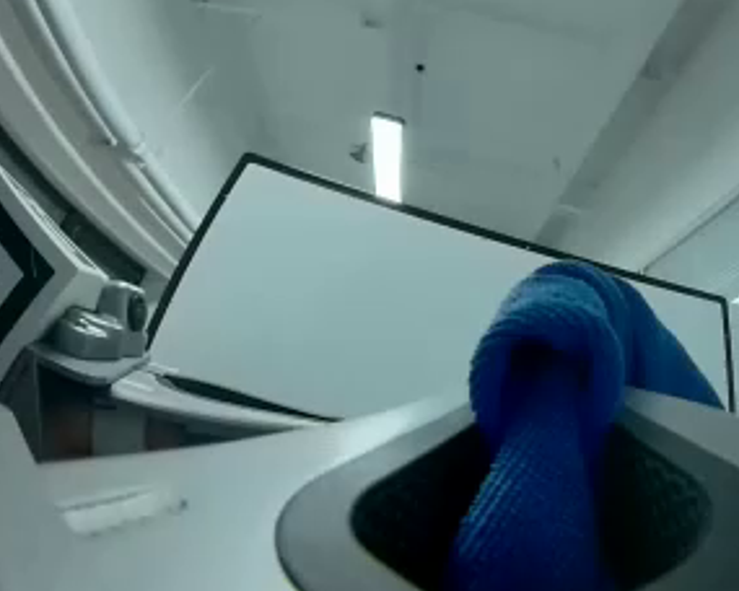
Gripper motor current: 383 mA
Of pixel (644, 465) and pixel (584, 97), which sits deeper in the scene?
pixel (584, 97)
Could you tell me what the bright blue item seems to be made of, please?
It seems to be made of a soft, textured woven or knitted fabric.
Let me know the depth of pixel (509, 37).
5.5 feet
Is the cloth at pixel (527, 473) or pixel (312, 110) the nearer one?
the cloth at pixel (527, 473)
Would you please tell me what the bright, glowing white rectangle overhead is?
It is a ceiling light.
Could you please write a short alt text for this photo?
A tilted wrist-camera view of a room with a large white panel, a ceiling light and a gripper in the foreground.
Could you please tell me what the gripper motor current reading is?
The gripper motor current reading is 383 mA.
